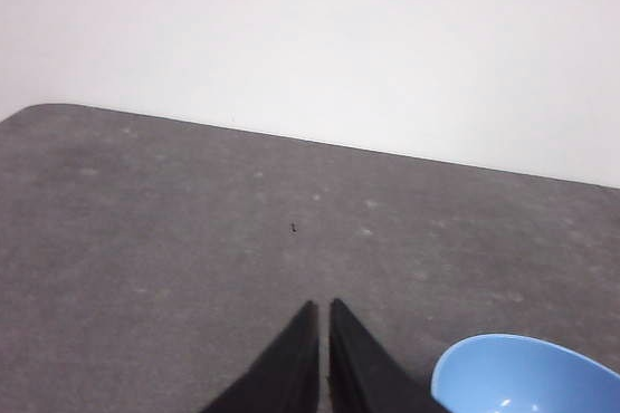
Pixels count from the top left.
1. the 3d offset from hand to the blue bowl near (533, 396) in hand frame
Give it in centimetres. Use a full sentence.
For the jaws to reach the blue bowl near (533, 396), they need to travel 12.5 centimeters to the right, 15.1 centimeters down and 14.0 centimeters forward.
